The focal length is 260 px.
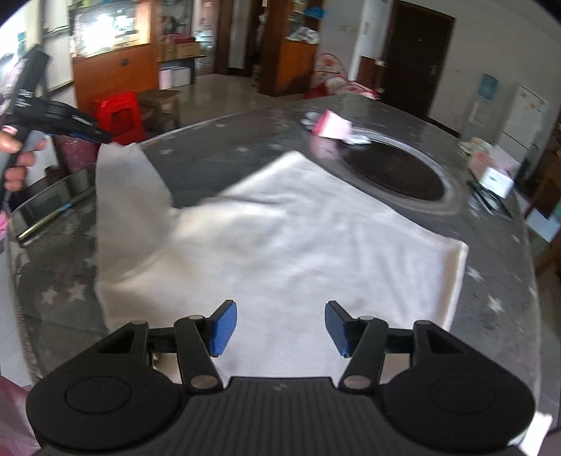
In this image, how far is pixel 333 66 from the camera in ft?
9.95

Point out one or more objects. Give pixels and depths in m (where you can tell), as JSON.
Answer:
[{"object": "grey quilted star-print table cover", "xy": [217, 140], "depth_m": 0.419}, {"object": "round dark glass inset", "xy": [396, 175]}, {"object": "white cloth garment", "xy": [281, 239], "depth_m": 0.259}]

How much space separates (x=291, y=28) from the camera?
2.61 meters

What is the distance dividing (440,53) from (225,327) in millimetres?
4679

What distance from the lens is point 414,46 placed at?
2.86 metres

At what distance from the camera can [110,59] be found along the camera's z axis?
124.0 cm

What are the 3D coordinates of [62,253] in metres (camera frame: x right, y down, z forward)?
(-0.238, 0.012, 0.210)

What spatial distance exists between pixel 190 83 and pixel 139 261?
421.4 centimetres

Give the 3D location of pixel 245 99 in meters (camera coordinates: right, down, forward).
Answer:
(-0.436, -1.762, 2.858)

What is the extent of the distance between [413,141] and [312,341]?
62.3cm

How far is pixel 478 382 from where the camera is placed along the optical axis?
0.144ft

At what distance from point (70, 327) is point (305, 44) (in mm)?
3880

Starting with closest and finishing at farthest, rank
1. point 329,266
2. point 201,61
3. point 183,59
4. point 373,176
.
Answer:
point 329,266 < point 373,176 < point 183,59 < point 201,61

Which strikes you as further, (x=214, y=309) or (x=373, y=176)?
(x=373, y=176)

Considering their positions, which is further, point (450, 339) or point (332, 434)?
point (450, 339)

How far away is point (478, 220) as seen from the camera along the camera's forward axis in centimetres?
36.2

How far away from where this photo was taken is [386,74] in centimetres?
340.0

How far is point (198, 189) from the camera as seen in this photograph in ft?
1.02
